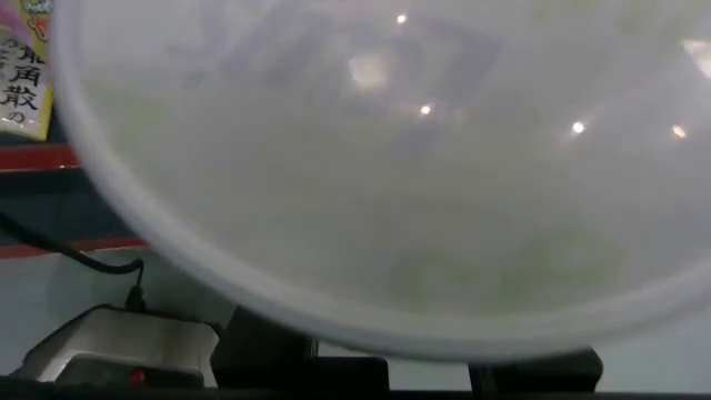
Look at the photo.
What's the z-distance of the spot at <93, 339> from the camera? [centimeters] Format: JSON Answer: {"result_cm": 72.0}
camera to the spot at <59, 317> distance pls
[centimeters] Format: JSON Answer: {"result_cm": 91.4}
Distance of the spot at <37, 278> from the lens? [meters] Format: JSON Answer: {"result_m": 0.929}
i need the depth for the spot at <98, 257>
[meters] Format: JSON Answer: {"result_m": 0.950}
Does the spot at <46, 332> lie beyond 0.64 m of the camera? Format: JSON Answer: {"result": true}
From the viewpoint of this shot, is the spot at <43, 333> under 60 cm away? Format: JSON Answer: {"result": false}
